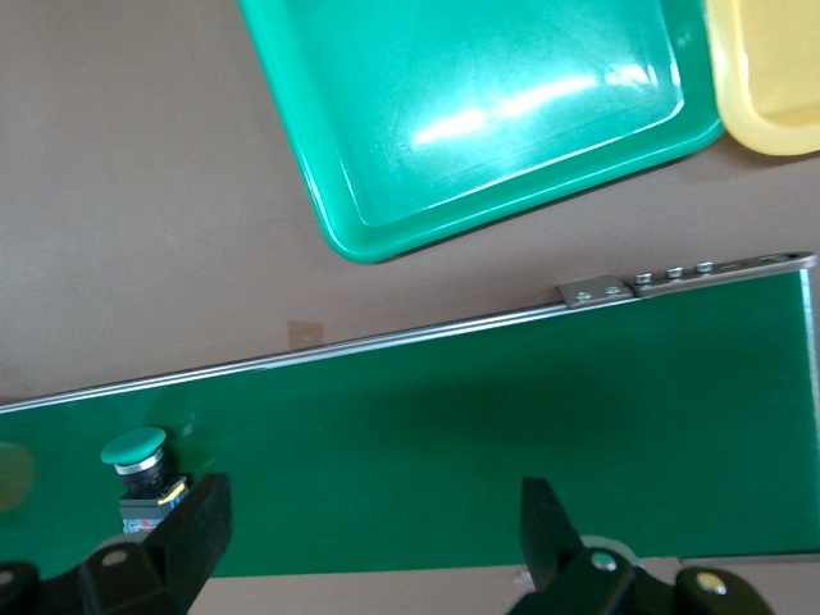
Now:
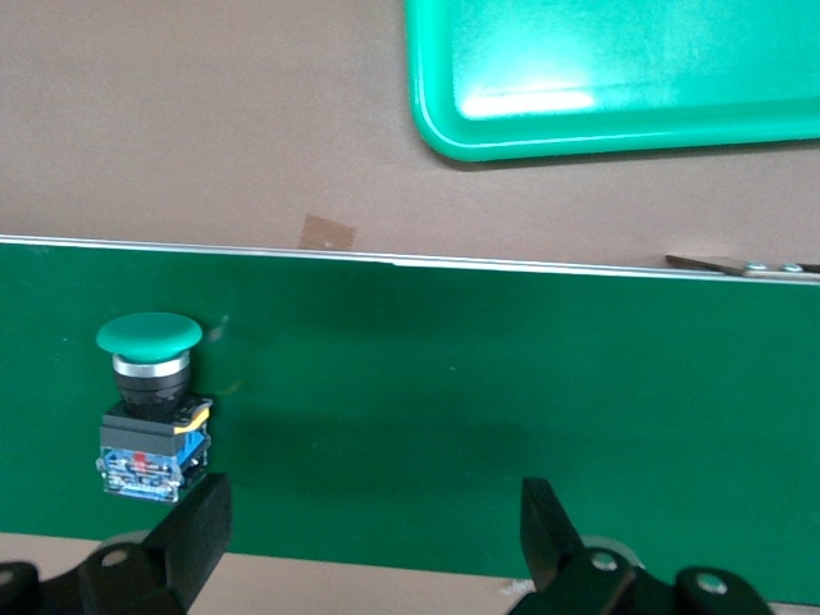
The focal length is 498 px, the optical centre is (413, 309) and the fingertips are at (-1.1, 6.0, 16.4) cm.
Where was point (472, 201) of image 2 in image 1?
[397, 283]
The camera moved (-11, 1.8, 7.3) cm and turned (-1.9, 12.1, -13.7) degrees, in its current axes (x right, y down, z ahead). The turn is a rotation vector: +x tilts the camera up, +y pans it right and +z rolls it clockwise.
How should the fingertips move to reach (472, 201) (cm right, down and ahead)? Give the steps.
Match in image 1: (397, 283)
Lens distortion: small
With the camera's turn undone = (397, 283) rotated by (1.9, -12.1, 13.7) degrees = (299, 250)
Parallax in x = 299 - 472 = -173 px
Pixels from centre = 299 - 413 = -114 px
Depth = (focal length × move right - pixels from centre × move ahead) / parallax = (498 × (-11) - (-114) × 7.3) / (-173) = (-5478 - (-832.2)) / (-173) = -4645.8 / (-173) = 26.9 cm
Right of the camera = (x - centre x) × depth / focal length = (472 - 413) × 26.9 / 498 = 3.2 cm
Down from the camera = (y - centre y) × depth / focal length = (201 - 309) × 26.9 / 498 = -5.8 cm
Offset = (right, down, depth) - fingertips = (3.2, -5.8, 26.9) - (-1.1, 6.0, 16.4) = (4.3, -11.8, 10.5) cm
Between the fingers? no
